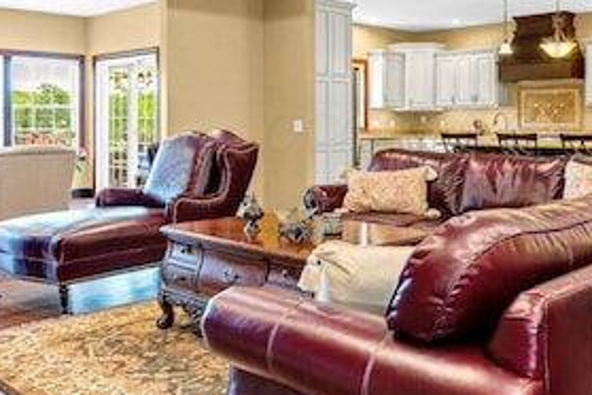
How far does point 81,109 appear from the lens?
10.6m

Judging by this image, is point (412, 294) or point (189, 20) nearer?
point (412, 294)

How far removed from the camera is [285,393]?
1.76 m

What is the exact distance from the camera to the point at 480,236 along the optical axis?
139cm

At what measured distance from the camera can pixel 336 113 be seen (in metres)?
7.31

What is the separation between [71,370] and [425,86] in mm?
8099

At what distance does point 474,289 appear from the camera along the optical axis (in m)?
1.34

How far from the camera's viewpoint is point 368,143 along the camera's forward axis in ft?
32.2

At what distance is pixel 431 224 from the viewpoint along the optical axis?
412 cm

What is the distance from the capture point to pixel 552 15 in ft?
28.0

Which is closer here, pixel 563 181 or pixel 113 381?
pixel 113 381

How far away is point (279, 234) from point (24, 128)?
25.8ft

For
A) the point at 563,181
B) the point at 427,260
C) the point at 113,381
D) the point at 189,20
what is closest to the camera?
the point at 427,260

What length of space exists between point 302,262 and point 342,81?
4.64 meters

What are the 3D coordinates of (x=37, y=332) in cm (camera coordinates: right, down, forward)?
(-133, 69, 389)

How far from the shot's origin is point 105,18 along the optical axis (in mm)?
10099

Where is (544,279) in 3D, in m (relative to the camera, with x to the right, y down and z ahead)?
(0.54, 0.18, 1.42)

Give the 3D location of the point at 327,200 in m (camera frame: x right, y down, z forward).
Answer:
(0.24, 0.01, 4.69)

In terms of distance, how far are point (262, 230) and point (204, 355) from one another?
668mm

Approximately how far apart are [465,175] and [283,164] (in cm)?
283

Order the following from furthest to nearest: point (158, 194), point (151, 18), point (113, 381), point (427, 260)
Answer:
point (151, 18) → point (158, 194) → point (113, 381) → point (427, 260)

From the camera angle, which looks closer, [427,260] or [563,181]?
[427,260]

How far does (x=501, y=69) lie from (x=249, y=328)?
853cm
